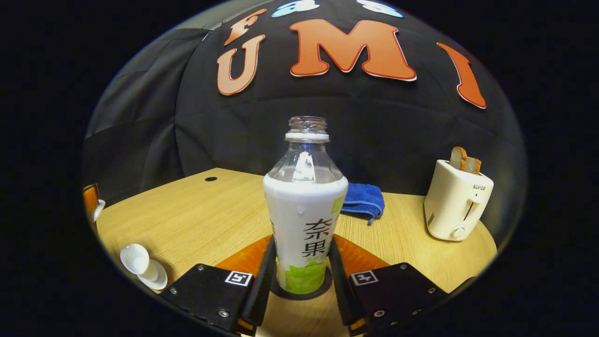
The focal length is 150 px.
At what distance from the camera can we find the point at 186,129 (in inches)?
24.23

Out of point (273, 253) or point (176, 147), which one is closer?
point (273, 253)

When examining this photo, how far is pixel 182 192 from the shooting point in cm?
39.4

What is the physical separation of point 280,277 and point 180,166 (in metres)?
0.910

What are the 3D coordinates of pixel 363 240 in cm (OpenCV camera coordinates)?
(11.2, 13.7, 22.3)

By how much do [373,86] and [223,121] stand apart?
0.523 metres

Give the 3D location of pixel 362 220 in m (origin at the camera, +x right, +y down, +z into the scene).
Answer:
(0.131, 0.116, 0.284)

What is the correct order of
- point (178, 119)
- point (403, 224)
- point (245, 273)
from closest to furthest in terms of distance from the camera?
point (245, 273) < point (403, 224) < point (178, 119)

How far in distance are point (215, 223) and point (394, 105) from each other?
0.500 metres

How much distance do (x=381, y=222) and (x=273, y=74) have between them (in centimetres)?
52.8

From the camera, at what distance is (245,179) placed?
1.633 feet

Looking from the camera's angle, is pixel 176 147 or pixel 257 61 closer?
pixel 257 61

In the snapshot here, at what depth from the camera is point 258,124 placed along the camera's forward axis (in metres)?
0.453

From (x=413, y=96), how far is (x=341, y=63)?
0.198 m

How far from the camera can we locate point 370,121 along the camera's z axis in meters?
0.316

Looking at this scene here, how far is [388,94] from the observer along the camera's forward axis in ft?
0.864

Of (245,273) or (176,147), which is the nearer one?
(245,273)

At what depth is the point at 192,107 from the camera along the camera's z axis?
55.2 centimetres

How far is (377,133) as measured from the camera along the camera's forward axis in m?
0.322

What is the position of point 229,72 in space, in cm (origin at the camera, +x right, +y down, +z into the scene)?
(-28.4, -45.4, 41.9)

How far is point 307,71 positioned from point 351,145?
0.849 ft

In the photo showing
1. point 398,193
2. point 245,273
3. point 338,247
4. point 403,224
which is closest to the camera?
point 245,273

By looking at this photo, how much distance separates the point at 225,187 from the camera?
1.432 ft
